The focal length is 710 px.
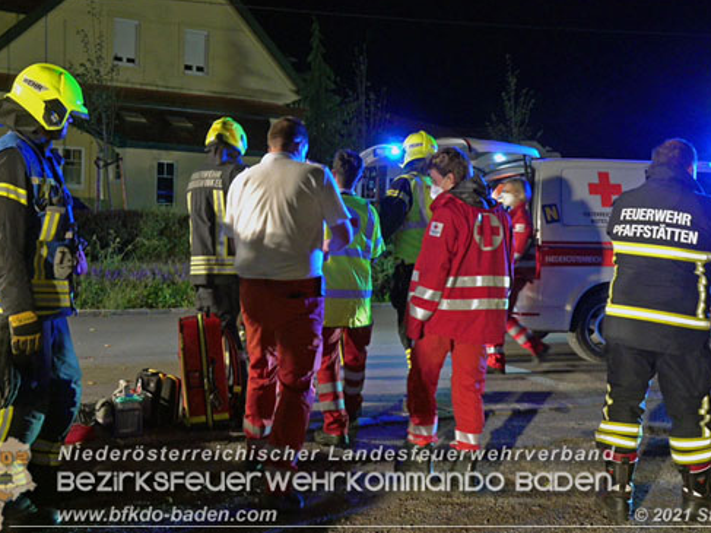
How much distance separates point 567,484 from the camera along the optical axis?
4.34 m

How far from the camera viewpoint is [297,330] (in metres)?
4.04

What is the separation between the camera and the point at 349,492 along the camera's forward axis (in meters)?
4.19

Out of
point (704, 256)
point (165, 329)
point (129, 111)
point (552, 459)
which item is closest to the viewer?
point (704, 256)

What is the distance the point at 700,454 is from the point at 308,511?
7.14ft

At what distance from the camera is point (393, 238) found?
582 cm

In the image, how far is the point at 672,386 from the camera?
3.85 metres

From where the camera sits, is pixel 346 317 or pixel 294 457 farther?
pixel 346 317

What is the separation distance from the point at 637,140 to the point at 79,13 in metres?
22.3

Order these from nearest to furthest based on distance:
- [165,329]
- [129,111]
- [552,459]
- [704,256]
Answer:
[704,256]
[552,459]
[165,329]
[129,111]

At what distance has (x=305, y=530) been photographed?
3.69m

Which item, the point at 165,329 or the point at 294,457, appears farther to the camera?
the point at 165,329

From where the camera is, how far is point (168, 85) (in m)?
25.9

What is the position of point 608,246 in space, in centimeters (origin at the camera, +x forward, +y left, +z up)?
(746, -268, 22)

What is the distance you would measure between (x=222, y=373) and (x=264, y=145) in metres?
20.4

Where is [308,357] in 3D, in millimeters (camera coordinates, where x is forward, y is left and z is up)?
(4058, 264, -513)

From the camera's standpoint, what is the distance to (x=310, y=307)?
4.10m

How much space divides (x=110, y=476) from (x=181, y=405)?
1.01m

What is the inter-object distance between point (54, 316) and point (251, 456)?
1466mm

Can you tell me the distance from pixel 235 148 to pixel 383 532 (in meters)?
2.99

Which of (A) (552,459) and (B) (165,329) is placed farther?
(B) (165,329)

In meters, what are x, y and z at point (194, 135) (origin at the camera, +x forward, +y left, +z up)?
(24.50, 5.45, 4.47)

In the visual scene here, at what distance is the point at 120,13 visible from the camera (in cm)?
2483
